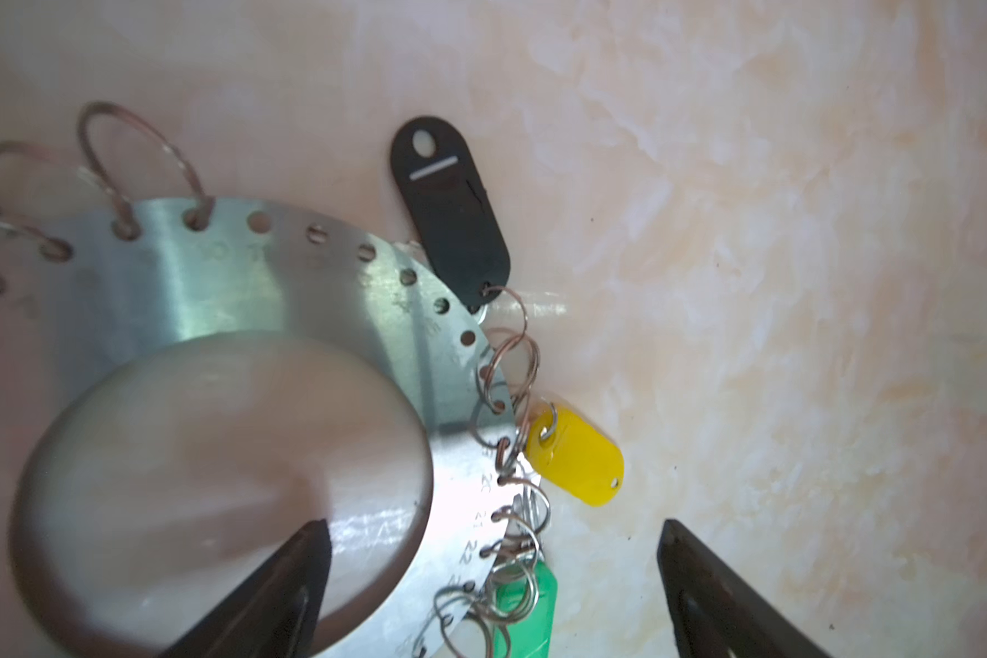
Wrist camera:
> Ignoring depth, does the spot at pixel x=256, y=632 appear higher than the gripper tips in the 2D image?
No
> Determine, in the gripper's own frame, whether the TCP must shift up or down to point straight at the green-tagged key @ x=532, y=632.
Down
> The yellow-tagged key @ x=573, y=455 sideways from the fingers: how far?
Right by 3 centimeters
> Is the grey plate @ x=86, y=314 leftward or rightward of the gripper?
Left
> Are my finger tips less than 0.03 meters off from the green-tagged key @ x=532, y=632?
No
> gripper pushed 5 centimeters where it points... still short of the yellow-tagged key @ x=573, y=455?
No
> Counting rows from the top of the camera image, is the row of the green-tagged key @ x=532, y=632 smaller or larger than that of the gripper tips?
Larger
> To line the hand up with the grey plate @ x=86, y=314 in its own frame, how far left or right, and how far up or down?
Left by 8 centimeters / up by 5 centimeters
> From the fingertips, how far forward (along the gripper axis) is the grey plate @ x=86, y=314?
1 centimeter
